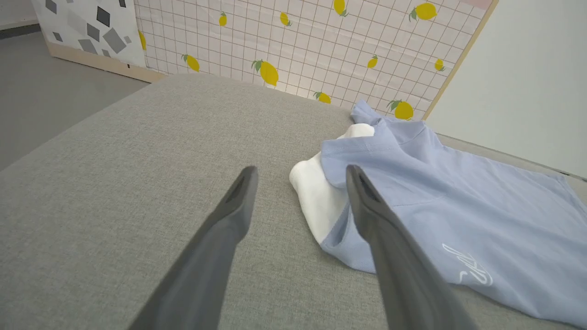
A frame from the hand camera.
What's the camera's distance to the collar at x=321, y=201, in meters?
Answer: approx. 0.228 meters
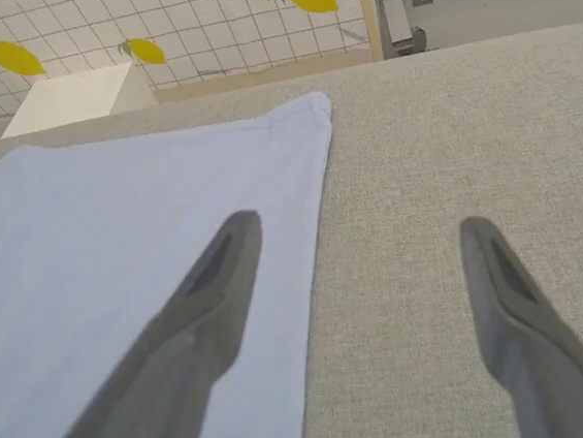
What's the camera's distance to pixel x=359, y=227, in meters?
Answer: approx. 0.313 meters
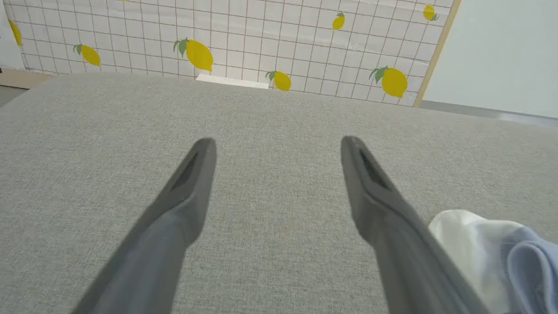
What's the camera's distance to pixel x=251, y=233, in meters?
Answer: approx. 0.234 meters
